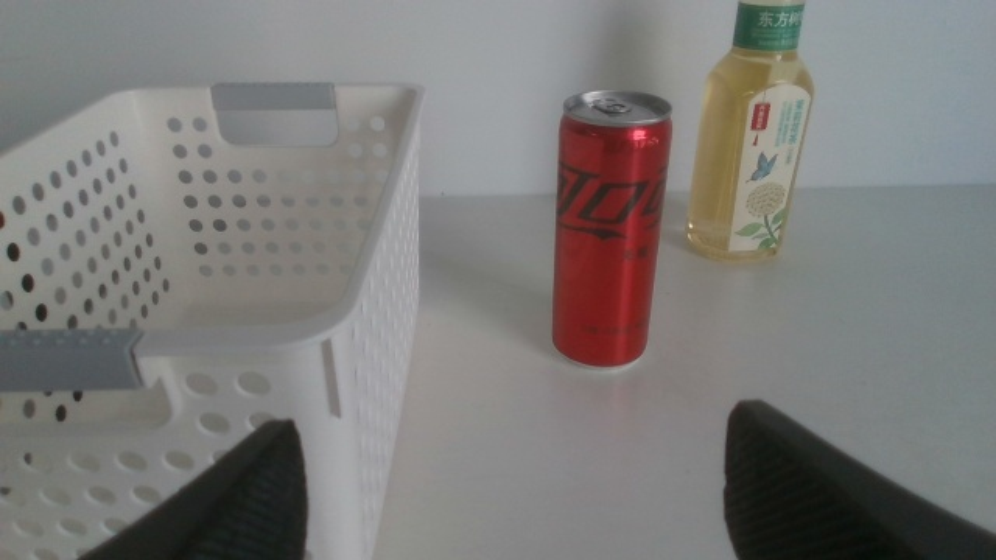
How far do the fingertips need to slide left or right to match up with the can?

2.1 in right.

